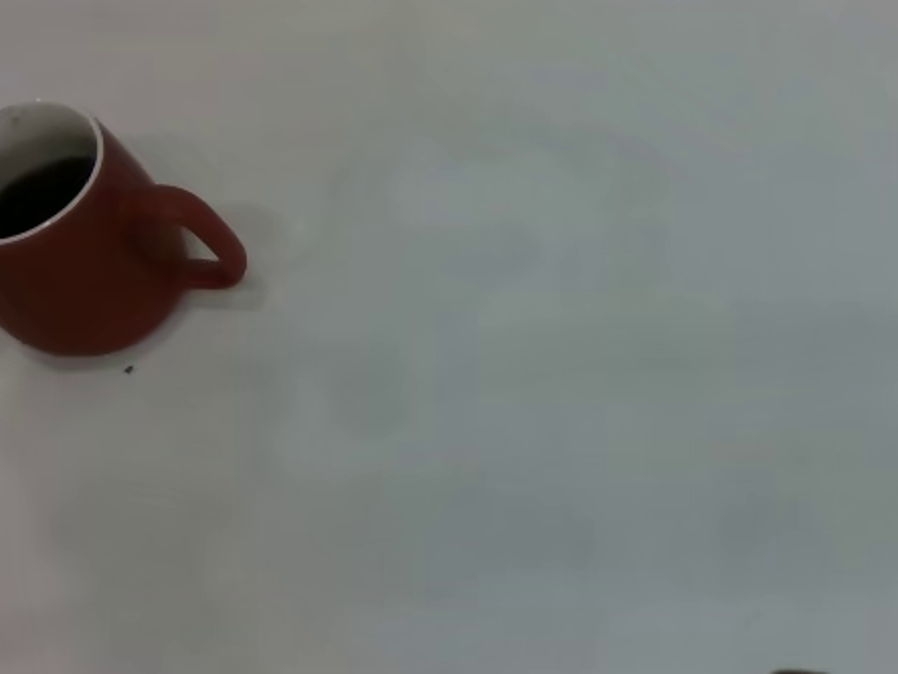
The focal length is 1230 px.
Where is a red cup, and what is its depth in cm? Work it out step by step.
Location: (71, 266)
Edges: (5, 331), (135, 160)
Apparent size = sqrt((135 - 5)^2 + (331 - 160)^2) = 215 px
Actual size: about 10.0 cm
Depth = focal length * actual size / apparent size = 1230 * 10.0 / 215 = 57.2 cm
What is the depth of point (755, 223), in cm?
60.8
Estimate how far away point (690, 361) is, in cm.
57.0
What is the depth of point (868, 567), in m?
0.514
